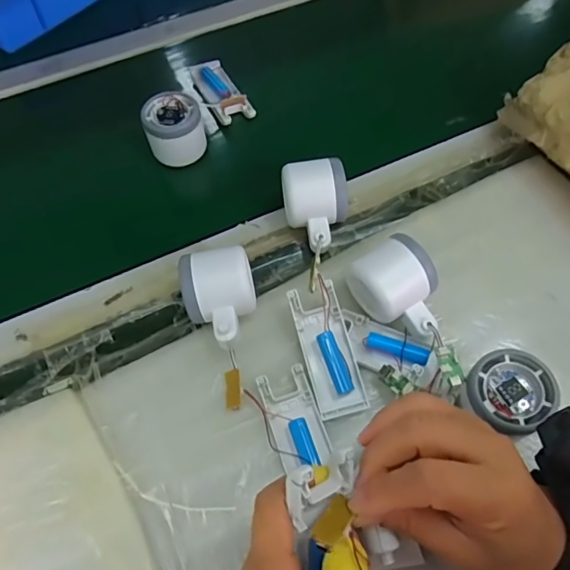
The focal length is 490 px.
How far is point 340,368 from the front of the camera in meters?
0.379

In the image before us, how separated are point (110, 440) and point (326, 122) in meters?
0.619

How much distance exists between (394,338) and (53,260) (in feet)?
1.304

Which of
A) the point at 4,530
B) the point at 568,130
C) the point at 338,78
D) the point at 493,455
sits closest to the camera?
the point at 493,455

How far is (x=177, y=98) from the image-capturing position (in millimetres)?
493

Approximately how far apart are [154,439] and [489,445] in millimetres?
243

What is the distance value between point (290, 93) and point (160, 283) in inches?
18.61

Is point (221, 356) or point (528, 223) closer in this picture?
point (221, 356)

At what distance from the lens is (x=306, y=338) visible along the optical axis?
15.53 inches

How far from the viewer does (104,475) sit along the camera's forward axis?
0.354 metres

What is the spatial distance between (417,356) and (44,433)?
0.962 feet

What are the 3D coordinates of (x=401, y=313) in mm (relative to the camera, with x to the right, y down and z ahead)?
(92, 23, 385)

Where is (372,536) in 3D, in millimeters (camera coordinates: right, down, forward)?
(47, 134, 258)

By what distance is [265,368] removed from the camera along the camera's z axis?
15.47 inches

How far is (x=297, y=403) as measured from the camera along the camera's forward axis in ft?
1.247

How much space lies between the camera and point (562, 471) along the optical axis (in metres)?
0.268

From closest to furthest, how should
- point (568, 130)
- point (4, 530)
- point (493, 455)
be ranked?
point (493, 455), point (4, 530), point (568, 130)

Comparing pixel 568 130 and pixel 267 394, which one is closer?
pixel 267 394

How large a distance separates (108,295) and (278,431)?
196mm

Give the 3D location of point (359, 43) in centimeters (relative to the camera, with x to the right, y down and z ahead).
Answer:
(11.5, -37.2, 75.0)

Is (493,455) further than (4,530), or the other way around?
(4,530)

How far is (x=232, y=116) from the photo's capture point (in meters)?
0.547

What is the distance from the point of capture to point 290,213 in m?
0.441
